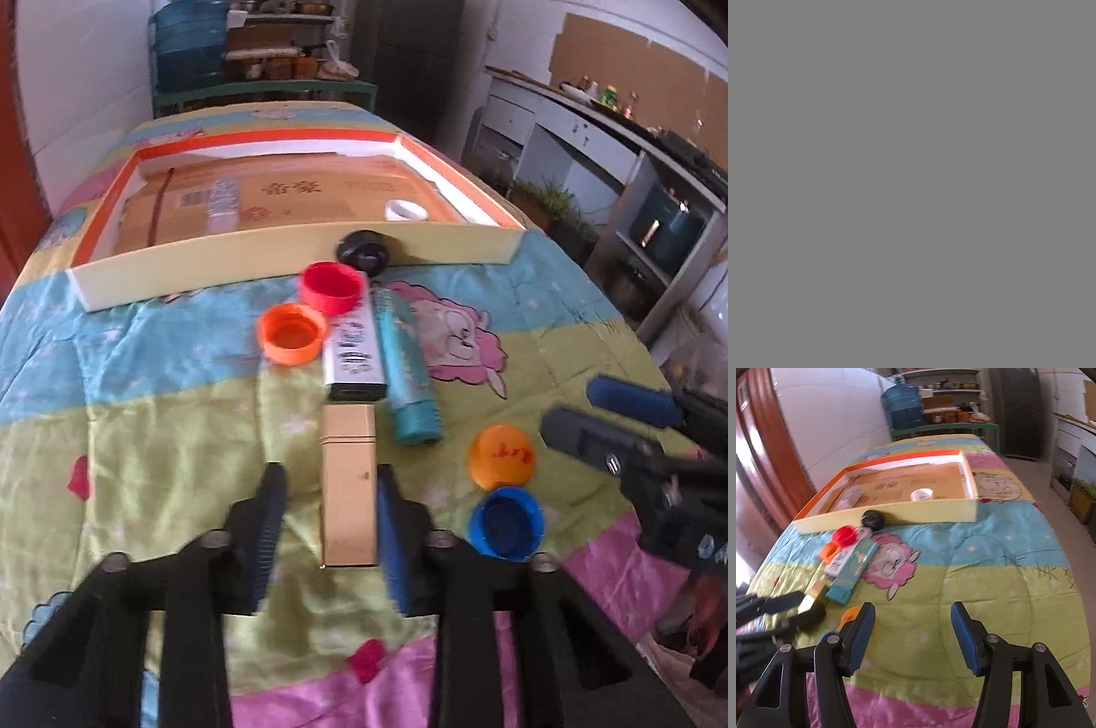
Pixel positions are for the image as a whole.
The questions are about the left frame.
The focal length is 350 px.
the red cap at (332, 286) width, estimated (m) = 0.03
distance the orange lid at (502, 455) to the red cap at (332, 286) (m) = 0.11
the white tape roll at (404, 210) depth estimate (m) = 0.24
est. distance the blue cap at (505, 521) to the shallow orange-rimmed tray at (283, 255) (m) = 0.17
